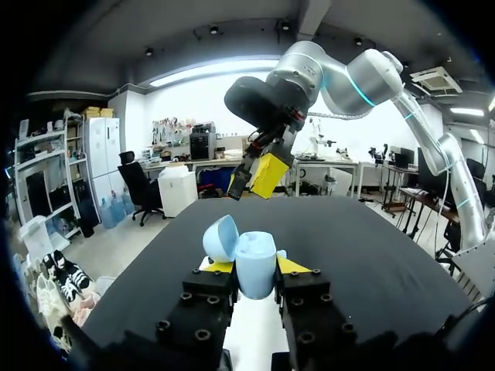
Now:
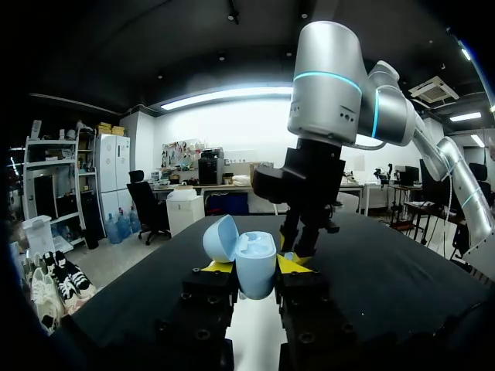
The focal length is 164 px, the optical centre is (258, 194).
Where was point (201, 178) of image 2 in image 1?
[193, 153]
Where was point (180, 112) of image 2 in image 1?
[170, 87]
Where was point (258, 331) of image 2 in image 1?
[255, 337]
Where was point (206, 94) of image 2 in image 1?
[196, 69]
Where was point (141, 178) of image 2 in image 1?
[131, 159]
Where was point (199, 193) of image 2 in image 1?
[190, 169]
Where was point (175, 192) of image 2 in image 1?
[167, 170]
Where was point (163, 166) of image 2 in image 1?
[154, 143]
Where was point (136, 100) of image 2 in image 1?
[124, 79]
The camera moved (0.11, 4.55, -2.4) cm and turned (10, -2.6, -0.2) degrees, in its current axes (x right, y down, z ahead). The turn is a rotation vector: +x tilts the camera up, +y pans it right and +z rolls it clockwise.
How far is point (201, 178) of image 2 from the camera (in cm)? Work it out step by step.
Match in image 1: (193, 153)
Lens distortion: too large to triangulate
Depth ≈ 268.0 cm
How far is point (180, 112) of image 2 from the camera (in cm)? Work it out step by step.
Match in image 1: (170, 87)
Lens distortion: too large to triangulate
Depth ≈ 308.2 cm
